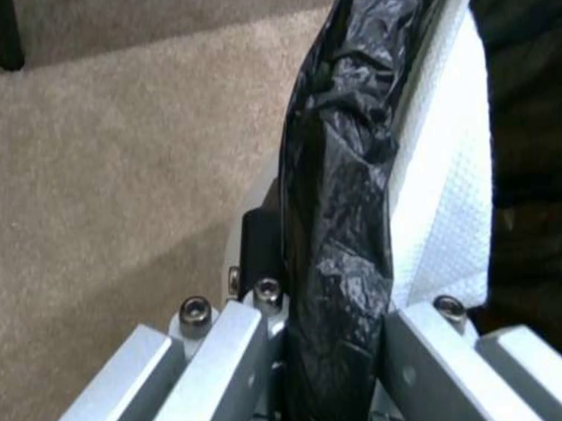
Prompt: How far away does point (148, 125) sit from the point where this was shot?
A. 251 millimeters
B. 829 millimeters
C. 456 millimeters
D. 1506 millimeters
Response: C

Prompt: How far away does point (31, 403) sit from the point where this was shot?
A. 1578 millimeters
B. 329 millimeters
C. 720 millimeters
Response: B

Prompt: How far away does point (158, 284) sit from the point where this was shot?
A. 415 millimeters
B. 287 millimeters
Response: A

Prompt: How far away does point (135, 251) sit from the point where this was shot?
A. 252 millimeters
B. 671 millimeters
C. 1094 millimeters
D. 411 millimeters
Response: D

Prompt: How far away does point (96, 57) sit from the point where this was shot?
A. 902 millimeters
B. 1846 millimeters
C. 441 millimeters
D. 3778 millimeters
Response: C

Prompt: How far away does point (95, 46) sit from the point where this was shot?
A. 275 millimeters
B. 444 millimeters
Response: B

